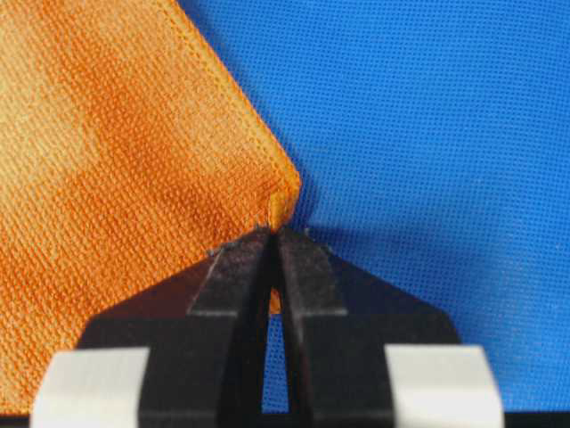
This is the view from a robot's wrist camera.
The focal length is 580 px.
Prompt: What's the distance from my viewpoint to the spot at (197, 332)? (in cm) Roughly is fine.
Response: 8 cm

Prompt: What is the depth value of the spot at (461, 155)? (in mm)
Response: 174 mm

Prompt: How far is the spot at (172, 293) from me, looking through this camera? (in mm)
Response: 100 mm

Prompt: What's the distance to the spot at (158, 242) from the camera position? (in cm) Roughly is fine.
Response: 17 cm

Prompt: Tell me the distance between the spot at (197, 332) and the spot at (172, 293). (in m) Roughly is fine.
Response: 0.02 m

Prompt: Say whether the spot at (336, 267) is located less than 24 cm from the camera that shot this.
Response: yes

